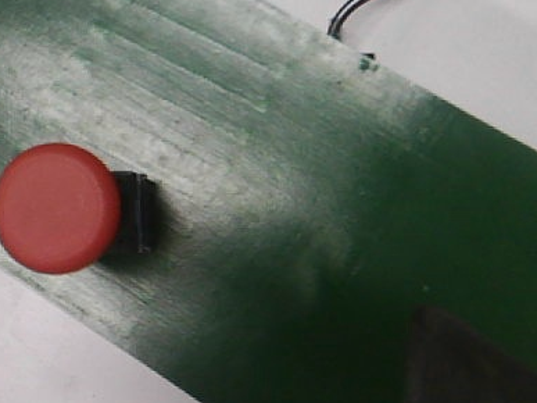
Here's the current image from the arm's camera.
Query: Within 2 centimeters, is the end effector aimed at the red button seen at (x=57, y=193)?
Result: no
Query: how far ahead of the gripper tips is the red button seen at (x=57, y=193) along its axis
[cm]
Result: roughly 7.0 centimeters
